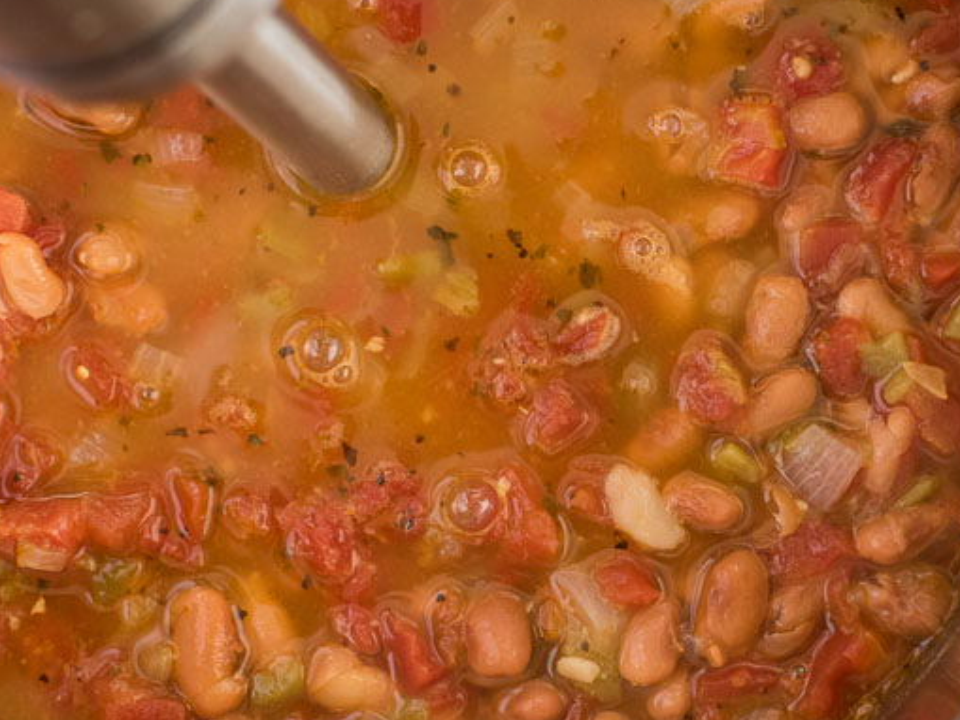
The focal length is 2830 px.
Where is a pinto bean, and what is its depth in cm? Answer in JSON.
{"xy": [208, 651], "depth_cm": 42.8}
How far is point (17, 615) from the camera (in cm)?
43.6
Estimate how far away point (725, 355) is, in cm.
43.2
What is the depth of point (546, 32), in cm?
43.0
